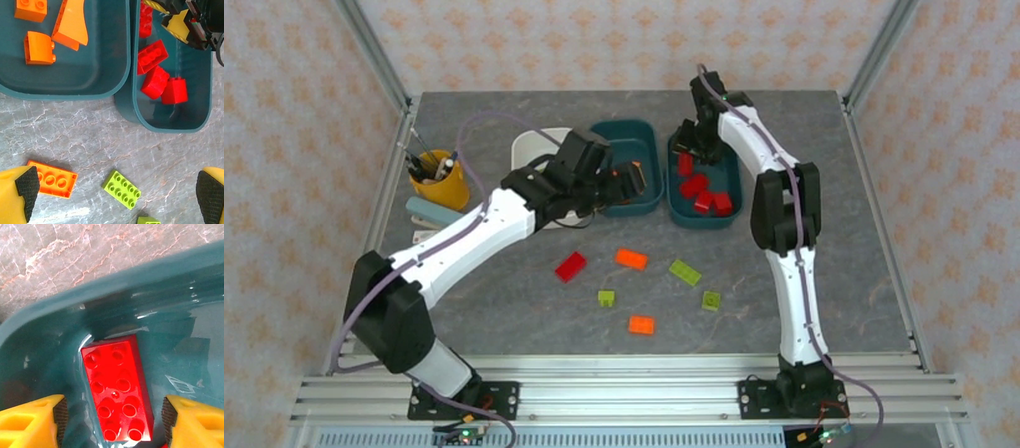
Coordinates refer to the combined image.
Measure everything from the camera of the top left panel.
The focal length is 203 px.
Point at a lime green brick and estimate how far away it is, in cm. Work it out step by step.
Pixel: (122, 189)
Opposite edges: (115, 198), (129, 181)
Span in pixels = √((129 − 115)² + (198 − 181)²) = 22 px
Actual span ≈ 3.2 cm
Depth = focal length × actual span / span in pixels = 203 × 3.2 / 22 = 29.5 cm
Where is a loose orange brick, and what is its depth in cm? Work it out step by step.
Pixel: (52, 178)
Opposite edges: (45, 193), (53, 166)
Span in pixels = √((53 − 45)² + (193 − 166)²) = 28 px
Actual span ≈ 3.3 cm
Depth = focal length × actual span / span in pixels = 203 × 3.3 / 28 = 23.9 cm
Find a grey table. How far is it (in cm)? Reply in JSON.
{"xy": [30, 131], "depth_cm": 24.6}
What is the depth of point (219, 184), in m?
0.07
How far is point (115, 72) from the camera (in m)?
0.26
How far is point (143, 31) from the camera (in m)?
0.32
